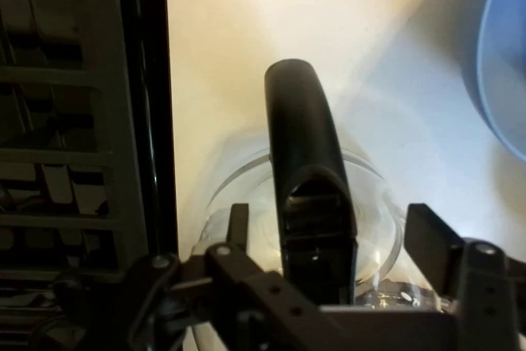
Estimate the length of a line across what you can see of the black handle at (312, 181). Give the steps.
Actual size ≈ 2.7 cm
Edges: (274, 186), (347, 178)
Apparent size = √((347 − 274)² + (186 − 178)²) = 73 px
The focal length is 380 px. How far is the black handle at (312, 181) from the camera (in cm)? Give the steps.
Distance from the camera = focal length × actual size / apparent size = 380 × 2.7 / 73 = 14.1 cm
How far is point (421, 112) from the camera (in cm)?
25.5
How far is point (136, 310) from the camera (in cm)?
9.2
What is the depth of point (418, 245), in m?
0.15
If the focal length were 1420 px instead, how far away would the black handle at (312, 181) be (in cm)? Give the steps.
Distance from the camera = focal length × actual size / apparent size = 1420 × 2.7 / 73 = 52.5 cm
